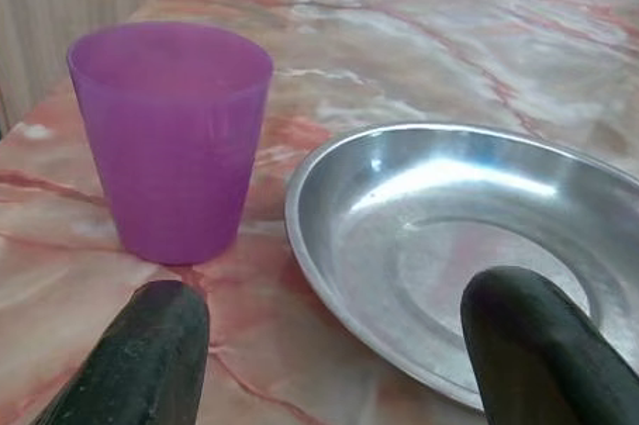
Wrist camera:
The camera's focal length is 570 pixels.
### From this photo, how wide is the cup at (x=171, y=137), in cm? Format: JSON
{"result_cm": 6.2}

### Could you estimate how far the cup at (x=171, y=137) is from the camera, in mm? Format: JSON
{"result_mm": 197}

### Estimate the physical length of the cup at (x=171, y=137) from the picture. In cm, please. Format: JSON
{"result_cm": 10.0}

